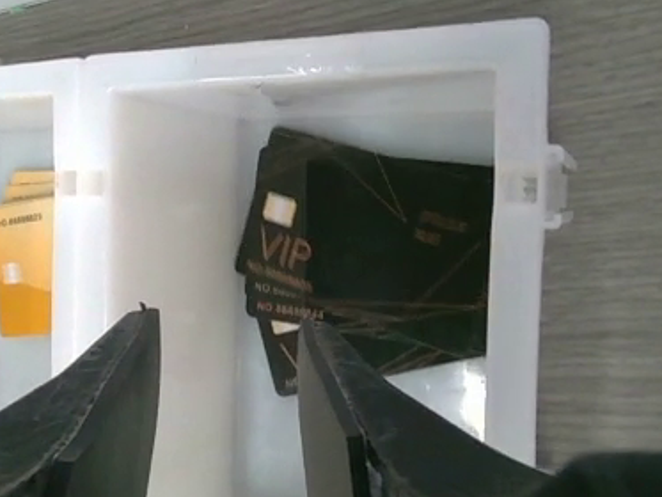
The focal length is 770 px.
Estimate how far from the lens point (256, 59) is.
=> 0.185 m from the camera.
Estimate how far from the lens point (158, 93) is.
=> 0.200 m from the camera.
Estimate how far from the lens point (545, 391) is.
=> 0.243 m from the camera.
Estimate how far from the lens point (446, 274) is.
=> 0.243 m from the camera.
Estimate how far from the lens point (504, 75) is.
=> 0.167 m from the camera.
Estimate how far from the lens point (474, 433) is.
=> 0.245 m from the camera.
